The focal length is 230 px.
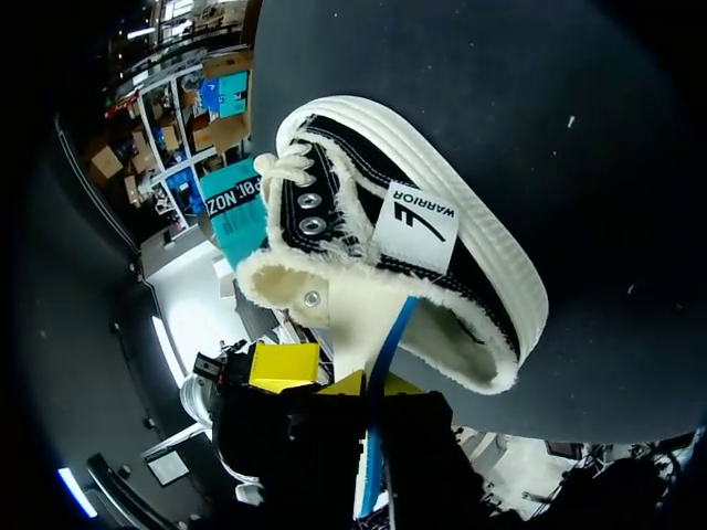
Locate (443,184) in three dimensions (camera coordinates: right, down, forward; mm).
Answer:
(38, -50, 107)

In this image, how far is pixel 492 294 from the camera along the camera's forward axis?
0.092 meters

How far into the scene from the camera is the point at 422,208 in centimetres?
10.0

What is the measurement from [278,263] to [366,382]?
2.56 inches

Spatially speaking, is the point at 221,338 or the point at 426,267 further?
the point at 221,338

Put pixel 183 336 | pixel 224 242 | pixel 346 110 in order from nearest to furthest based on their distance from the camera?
pixel 346 110 < pixel 224 242 < pixel 183 336

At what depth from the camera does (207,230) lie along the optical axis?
215.8 cm

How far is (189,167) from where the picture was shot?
6.242ft

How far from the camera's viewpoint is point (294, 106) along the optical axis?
216 mm

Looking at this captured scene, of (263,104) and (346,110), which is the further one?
(263,104)

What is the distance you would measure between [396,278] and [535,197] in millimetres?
83

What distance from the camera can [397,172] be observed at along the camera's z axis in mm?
113

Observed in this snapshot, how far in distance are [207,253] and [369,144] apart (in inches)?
157.43

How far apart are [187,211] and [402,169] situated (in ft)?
12.559

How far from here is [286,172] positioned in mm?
111

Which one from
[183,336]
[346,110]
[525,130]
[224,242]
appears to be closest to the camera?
[525,130]

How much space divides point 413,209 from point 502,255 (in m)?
0.046

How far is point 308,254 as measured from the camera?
89 mm

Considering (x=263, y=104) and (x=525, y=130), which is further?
(x=263, y=104)

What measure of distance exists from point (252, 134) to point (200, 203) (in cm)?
313.4

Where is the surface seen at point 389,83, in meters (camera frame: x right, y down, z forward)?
(0.014, -0.134, 0.113)

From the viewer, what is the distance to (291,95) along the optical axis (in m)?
0.208

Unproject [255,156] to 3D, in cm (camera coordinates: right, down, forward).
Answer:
(-26.9, -30.2, 44.7)
